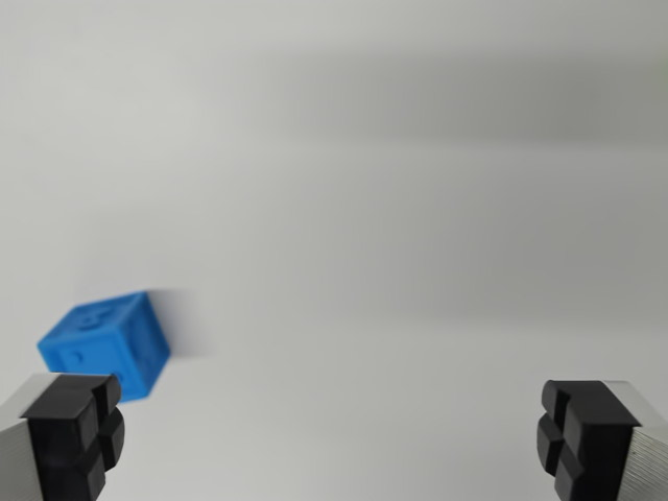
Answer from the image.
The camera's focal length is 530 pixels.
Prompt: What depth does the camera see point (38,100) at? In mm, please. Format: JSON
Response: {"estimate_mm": 320}

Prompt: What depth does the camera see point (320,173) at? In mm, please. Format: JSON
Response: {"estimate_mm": 339}

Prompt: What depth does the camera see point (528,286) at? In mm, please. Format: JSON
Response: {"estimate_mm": 369}

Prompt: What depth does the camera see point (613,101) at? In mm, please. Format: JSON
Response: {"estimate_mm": 327}

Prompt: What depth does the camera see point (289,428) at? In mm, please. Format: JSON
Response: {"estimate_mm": 407}

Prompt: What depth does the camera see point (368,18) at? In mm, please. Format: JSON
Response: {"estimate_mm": 308}

